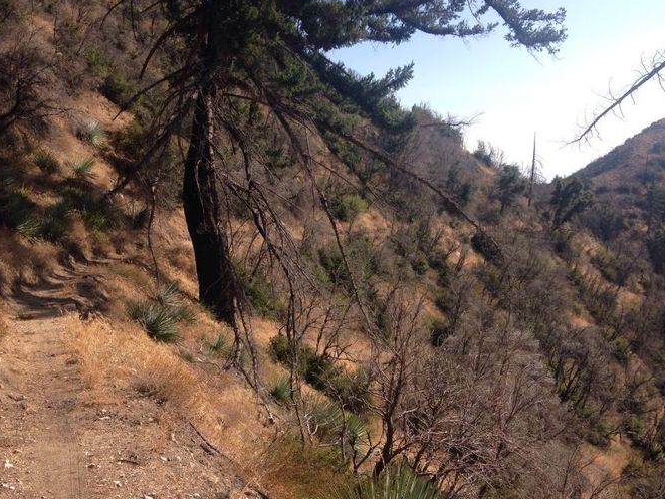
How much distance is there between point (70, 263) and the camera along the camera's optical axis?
37.1 feet

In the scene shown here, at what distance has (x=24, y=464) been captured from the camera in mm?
4386

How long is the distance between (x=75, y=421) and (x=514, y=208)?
44.2 m

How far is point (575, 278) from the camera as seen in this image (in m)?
40.5

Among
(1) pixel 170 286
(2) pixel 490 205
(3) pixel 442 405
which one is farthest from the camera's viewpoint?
(2) pixel 490 205

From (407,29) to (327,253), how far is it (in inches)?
466

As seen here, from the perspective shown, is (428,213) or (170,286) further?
(170,286)

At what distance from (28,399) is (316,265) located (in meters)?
6.88

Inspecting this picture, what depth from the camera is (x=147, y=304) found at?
9718 mm

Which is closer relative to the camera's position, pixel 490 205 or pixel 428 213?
pixel 428 213

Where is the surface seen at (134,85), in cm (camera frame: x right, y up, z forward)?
(-693, 571, 1968)

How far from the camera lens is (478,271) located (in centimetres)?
2802

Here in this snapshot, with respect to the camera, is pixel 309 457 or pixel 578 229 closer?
pixel 309 457

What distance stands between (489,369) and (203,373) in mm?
4577

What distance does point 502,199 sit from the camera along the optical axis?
45.4 m

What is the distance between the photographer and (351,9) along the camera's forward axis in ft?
26.7

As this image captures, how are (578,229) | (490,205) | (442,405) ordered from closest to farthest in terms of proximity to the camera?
1. (442,405)
2. (490,205)
3. (578,229)

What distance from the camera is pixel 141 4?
74.4 ft

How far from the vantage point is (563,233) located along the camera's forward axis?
4613 cm

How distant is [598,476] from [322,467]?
533 inches

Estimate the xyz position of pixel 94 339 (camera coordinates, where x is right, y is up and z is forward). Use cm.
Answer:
(-313, -119, 740)

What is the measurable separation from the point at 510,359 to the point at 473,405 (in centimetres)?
300

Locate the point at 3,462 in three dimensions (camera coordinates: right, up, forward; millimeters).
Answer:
(-2516, -1629, 4276)
